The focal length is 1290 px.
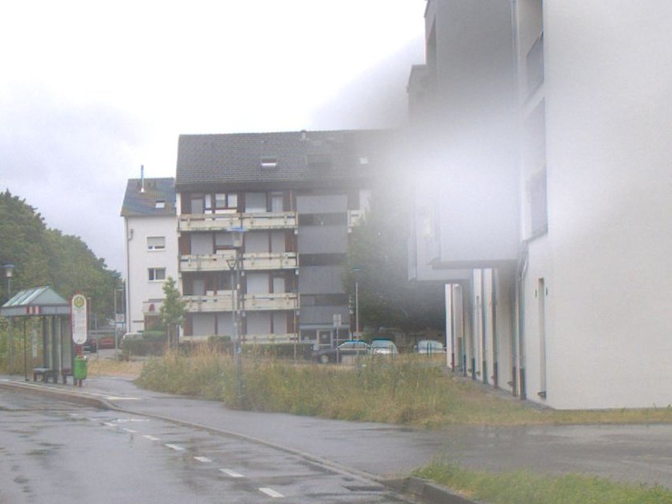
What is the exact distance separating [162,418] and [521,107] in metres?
10.6

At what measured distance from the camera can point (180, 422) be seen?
82.8 feet

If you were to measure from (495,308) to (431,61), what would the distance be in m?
6.68

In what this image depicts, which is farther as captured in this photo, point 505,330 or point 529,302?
point 505,330

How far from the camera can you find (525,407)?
26572 millimetres

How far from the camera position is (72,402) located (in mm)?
33891

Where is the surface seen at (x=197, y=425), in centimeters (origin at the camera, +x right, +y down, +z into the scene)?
(-258, 309, 2386)

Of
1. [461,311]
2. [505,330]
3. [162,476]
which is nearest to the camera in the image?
[162,476]

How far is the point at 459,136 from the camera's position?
31299 millimetres

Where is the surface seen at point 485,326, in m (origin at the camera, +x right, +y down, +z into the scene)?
(4.45, 2.14, 38.76)

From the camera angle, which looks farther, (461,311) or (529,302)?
(461,311)

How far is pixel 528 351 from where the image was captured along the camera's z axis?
99.1 ft

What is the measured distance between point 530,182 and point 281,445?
12.7 meters

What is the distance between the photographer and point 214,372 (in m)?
35.4

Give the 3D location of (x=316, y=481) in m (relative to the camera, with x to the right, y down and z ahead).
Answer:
(-0.21, 2.36, 13.81)

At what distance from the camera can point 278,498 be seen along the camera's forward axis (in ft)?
41.1

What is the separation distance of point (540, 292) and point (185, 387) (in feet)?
42.5

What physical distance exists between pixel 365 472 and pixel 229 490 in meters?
2.04

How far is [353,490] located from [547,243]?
1412 centimetres

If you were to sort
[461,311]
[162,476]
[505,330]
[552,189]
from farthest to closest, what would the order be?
1. [461,311]
2. [505,330]
3. [552,189]
4. [162,476]

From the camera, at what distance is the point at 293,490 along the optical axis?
13.2 meters

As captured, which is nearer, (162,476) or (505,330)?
(162,476)

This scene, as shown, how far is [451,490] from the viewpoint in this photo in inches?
474
